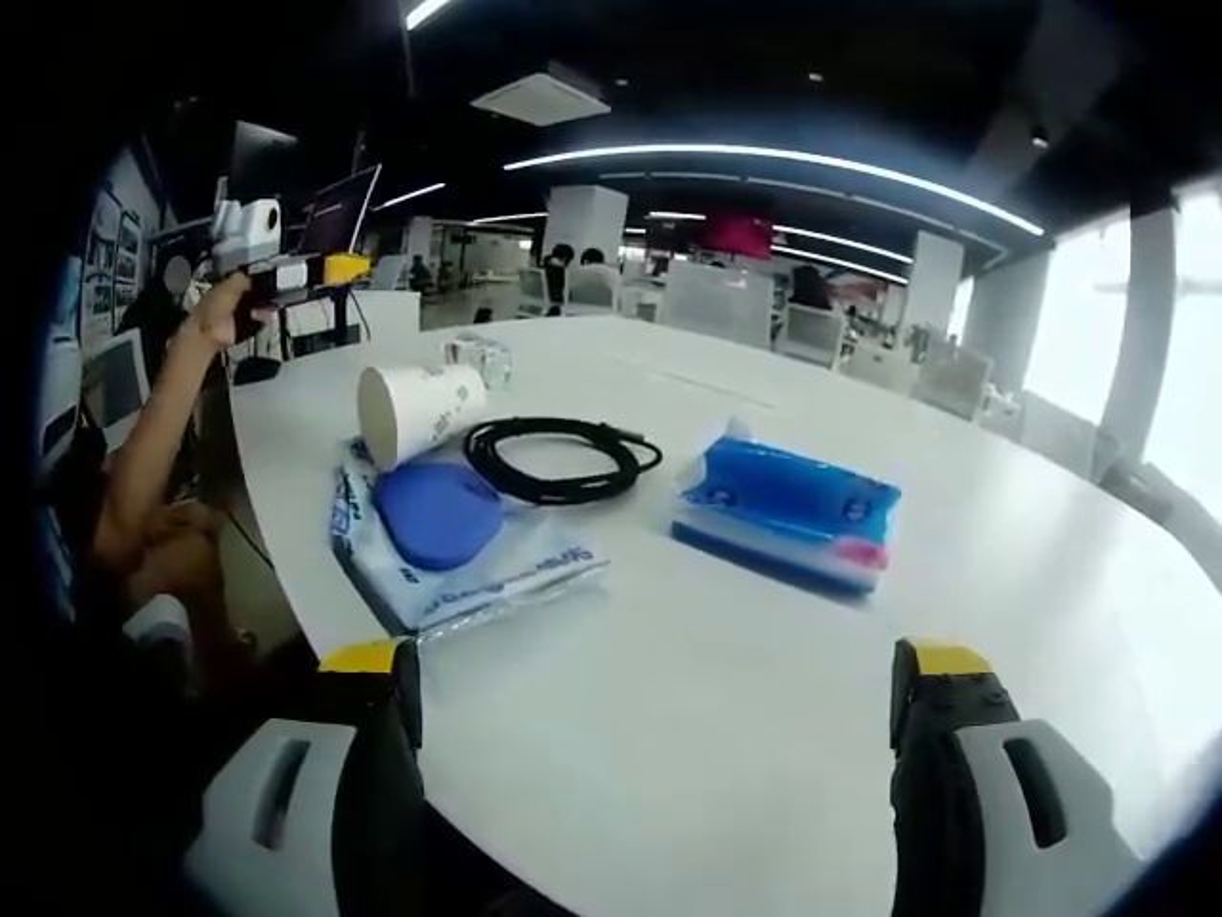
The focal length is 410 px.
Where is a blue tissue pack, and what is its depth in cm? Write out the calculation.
Location: (804, 520)
Edges: (770, 573), (804, 457)
Apparent size = √((804 - 770)² + (573 - 457)²) = 121 px
Physical size ≈ 7.6 cm
Distance = focal length × physical size / apparent size = 410 × 7.6 / 121 = 25.8 cm
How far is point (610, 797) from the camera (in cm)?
10.7
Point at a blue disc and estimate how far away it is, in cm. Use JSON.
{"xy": [440, 511], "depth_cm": 21.7}
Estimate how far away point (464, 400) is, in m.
0.266
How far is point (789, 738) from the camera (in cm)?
13.6
